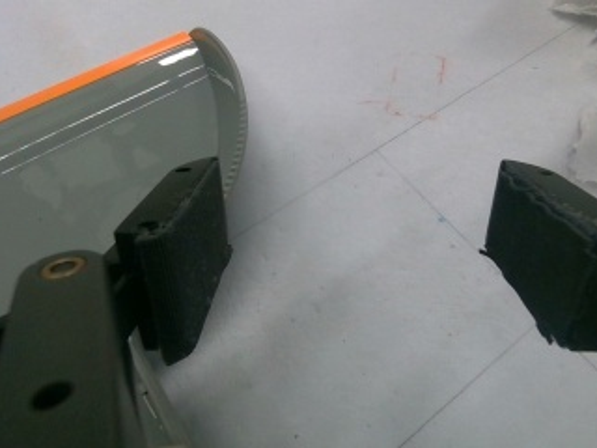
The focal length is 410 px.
How far are the surface at (407, 234) and the surface at (456, 335) from each other? I need it in meters. Round it.
=> approx. 0.04 metres
Which is the more distant of the surface at (456, 335) and the surface at (405, 234)?
=> the surface at (405, 234)
Which one is more distant from the lens: the surface at (8, 105) or the surface at (349, 251)?
=> the surface at (8, 105)
As seen in the photo, which lies farther from the camera: the surface at (407, 234) or the surface at (125, 111)?
=> the surface at (125, 111)
Tell me the distance from the camera to the surface at (381, 404). I need it in meters. Round it.
=> approx. 0.13 metres
